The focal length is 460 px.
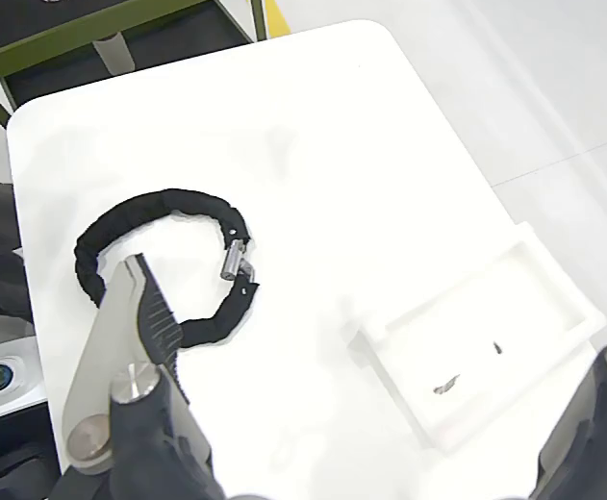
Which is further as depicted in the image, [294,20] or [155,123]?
[294,20]

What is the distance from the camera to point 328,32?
0.773 m

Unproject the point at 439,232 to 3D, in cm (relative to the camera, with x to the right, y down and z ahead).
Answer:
(17.5, -2.2, 60.3)

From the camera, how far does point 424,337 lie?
0.534m

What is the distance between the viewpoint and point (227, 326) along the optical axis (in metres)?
0.553

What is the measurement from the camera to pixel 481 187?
0.628 m

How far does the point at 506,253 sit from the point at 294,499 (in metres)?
0.374

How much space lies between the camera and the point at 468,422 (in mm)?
492

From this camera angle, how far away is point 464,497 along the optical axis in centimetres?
47.2

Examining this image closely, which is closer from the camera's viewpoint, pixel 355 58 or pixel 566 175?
pixel 355 58

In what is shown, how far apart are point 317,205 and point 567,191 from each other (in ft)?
3.510

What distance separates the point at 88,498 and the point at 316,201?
1.835 feet

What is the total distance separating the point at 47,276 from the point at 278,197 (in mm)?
286

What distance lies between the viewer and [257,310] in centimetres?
57.6

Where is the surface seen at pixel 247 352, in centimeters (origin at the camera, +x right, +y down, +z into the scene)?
(-6.6, 11.8, 55.6)

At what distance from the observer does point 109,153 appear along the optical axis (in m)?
0.681

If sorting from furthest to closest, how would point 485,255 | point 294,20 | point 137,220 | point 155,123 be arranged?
point 294,20
point 155,123
point 137,220
point 485,255

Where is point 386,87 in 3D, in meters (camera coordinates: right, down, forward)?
(0.123, -0.257, 0.715)

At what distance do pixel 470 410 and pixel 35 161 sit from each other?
646mm

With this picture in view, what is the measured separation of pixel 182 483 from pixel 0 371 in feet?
2.933

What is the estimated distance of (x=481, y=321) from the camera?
1.756 ft

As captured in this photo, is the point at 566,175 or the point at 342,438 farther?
the point at 566,175

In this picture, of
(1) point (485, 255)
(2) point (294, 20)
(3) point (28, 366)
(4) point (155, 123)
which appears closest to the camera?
(1) point (485, 255)
